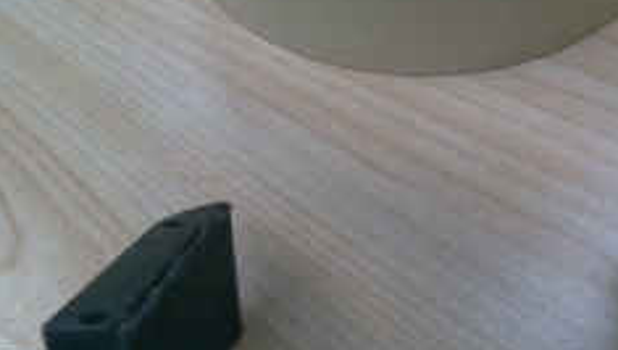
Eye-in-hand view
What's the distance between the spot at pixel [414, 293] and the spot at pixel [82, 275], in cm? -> 6
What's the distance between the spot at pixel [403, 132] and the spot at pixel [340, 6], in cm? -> 3
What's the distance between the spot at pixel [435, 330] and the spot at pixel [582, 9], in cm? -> 8
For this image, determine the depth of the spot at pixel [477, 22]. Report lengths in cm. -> 11
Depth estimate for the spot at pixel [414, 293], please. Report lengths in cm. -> 10
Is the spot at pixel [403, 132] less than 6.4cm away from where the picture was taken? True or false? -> false
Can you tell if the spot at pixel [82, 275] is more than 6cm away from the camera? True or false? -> true
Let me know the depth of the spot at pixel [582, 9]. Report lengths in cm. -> 12
